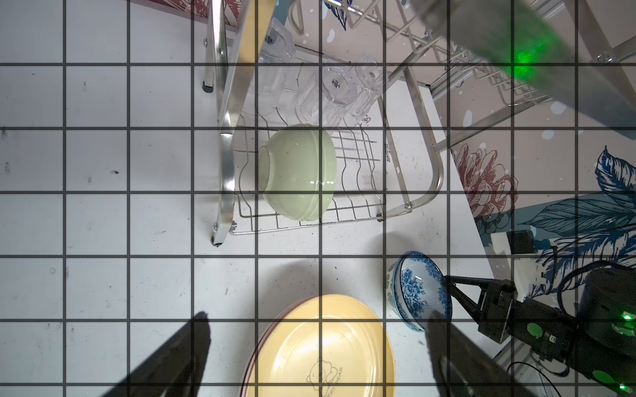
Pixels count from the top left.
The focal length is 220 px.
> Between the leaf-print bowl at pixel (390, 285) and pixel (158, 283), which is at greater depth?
leaf-print bowl at pixel (390, 285)
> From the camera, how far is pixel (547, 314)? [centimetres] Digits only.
28.6
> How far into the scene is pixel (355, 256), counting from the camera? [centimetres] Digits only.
40.7
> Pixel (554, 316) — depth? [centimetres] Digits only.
28.1
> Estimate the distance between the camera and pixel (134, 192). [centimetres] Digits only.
27.5
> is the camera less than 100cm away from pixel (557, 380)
yep
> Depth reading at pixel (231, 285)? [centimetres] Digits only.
29.8
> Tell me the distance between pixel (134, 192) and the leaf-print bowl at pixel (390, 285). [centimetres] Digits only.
38.7
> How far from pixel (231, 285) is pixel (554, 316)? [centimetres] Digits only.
41.4
